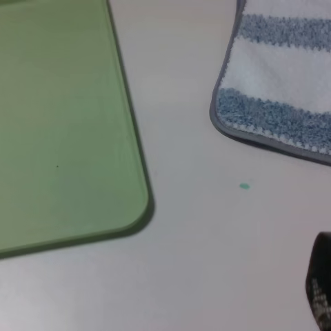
Right now, the pale-green tray seen at <18, 138> is 35 cm from the gripper tips.
